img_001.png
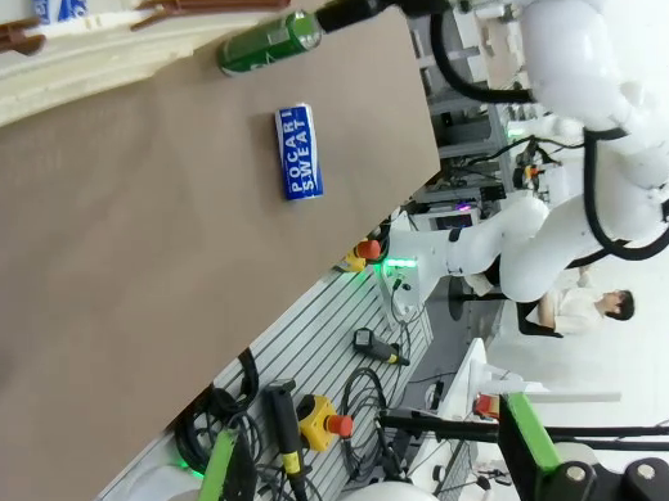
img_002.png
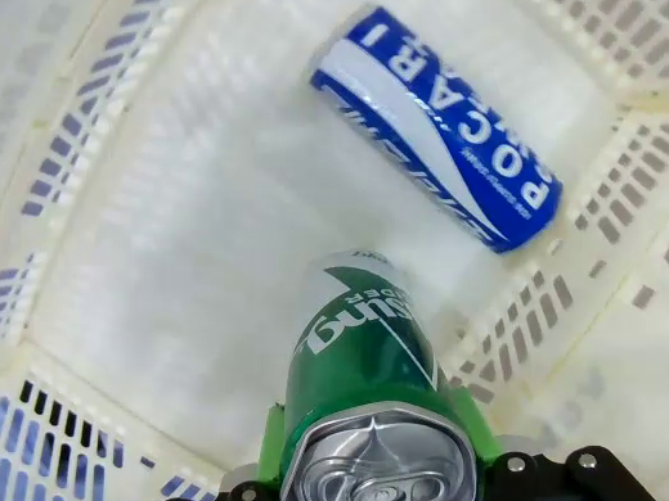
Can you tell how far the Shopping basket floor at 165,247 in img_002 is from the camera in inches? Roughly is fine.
It's 10 inches away.
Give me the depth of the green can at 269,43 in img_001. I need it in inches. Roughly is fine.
Maybe 20 inches.
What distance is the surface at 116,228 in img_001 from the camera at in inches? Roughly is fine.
Somewhere near 17 inches.
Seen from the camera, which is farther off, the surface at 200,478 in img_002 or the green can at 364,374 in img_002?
I'd go with the surface at 200,478 in img_002.
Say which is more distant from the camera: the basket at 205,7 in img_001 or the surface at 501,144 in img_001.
The more distant is the surface at 501,144 in img_001.
